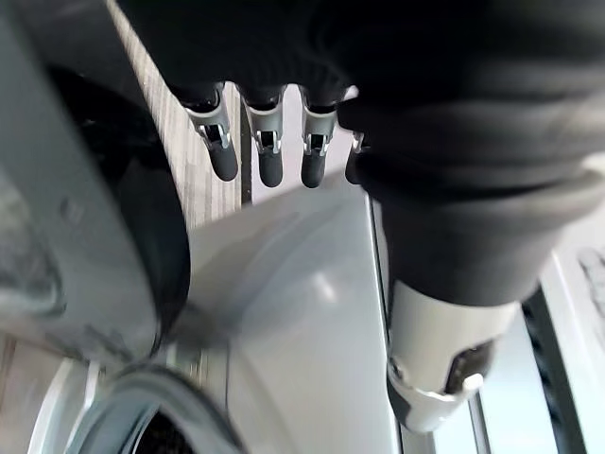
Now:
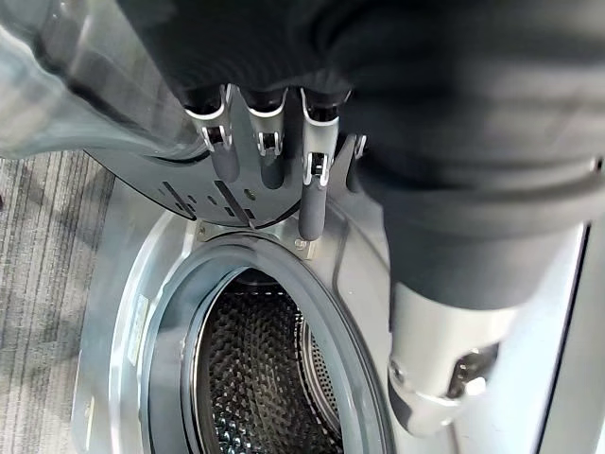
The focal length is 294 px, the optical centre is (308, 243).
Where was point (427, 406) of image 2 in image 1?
on the gripper
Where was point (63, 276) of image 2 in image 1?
out of view
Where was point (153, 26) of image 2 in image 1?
on the gripper
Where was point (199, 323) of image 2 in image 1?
out of view
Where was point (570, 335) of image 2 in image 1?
hidden
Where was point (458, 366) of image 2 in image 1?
on the gripper
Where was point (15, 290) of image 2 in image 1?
out of view
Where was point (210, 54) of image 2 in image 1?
on the gripper
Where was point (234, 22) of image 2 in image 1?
on the gripper
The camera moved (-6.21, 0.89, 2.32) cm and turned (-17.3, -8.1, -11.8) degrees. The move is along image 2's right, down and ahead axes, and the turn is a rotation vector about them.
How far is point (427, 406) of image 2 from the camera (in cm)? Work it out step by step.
Same point in image 1: it moves with the camera, so can't triangulate
Depth by eye ≈ 9.0 cm
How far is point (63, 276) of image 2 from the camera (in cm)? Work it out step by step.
Same point in image 1: out of view, so can't triangulate
Depth by eye ≈ 51.5 cm
